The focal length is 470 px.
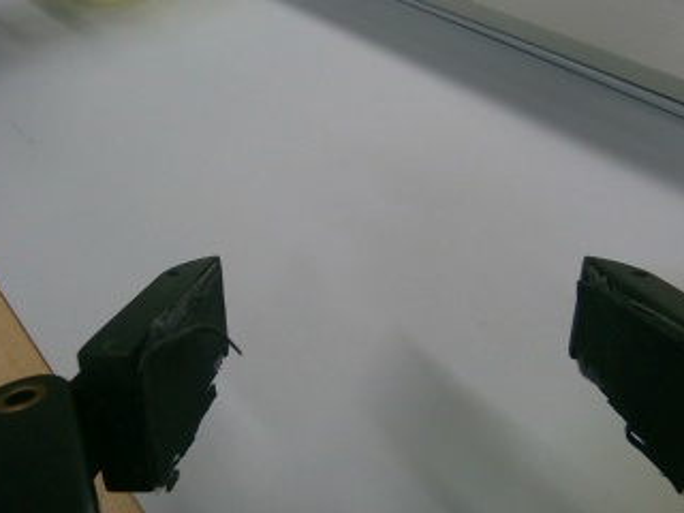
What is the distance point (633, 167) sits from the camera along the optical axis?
185mm

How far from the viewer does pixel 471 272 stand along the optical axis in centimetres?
16.6

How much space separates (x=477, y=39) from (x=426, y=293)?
158 mm

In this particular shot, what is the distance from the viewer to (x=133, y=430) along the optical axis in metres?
0.068

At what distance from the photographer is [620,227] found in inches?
6.69

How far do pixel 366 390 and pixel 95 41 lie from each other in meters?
0.260

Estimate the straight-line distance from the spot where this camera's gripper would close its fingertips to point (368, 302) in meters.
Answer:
0.052

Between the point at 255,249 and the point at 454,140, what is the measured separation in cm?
9.9

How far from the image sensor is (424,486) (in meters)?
0.129

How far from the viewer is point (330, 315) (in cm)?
16.2

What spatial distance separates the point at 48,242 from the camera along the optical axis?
0.193 metres

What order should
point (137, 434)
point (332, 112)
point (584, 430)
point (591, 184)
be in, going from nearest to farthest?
point (137, 434) < point (584, 430) < point (591, 184) < point (332, 112)

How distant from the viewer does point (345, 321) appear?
16.0 cm

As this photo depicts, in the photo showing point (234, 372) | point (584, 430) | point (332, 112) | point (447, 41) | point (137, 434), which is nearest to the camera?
point (137, 434)

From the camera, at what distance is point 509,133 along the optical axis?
203mm

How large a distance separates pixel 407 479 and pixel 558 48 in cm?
20.3

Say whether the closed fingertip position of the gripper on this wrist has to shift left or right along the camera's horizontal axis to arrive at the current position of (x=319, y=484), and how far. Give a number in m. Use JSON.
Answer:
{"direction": "left", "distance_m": 0.019}

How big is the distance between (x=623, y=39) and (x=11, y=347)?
0.281 meters

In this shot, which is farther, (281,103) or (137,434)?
(281,103)

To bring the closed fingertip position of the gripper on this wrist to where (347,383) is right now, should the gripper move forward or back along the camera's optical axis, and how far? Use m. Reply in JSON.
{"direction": "forward", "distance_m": 0.036}

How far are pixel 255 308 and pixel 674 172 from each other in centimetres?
17.4

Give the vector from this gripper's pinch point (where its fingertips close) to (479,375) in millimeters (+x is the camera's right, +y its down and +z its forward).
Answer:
(31, 31, 33)

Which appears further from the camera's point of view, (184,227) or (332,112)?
(332,112)

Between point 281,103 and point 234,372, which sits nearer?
point 234,372

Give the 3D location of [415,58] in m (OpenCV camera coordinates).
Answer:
(0.039, -0.103, 0.240)

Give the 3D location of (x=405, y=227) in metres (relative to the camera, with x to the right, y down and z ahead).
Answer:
(0.025, -0.011, 0.180)

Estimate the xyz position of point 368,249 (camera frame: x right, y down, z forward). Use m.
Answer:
(0.010, -0.003, 0.176)
